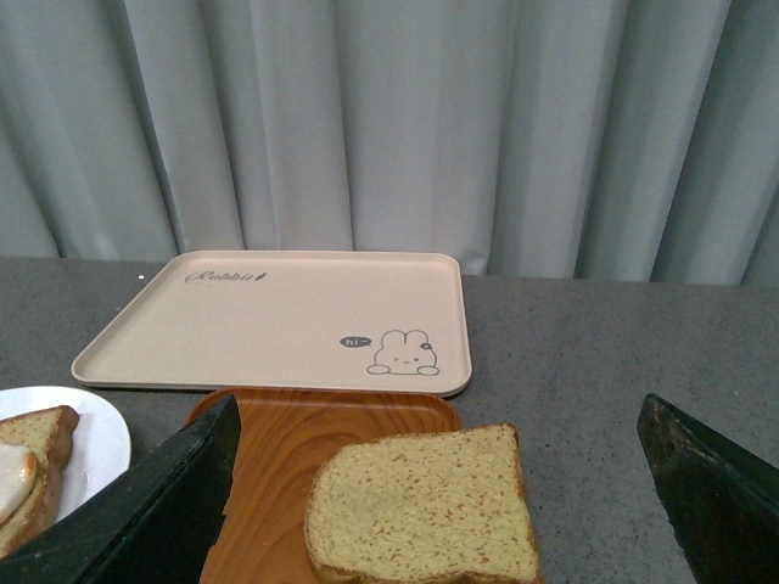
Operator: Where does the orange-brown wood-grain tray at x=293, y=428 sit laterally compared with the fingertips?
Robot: 88mm left.
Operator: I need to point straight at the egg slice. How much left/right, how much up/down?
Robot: 259mm left, then 186mm down.
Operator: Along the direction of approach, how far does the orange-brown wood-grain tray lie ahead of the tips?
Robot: 214mm.
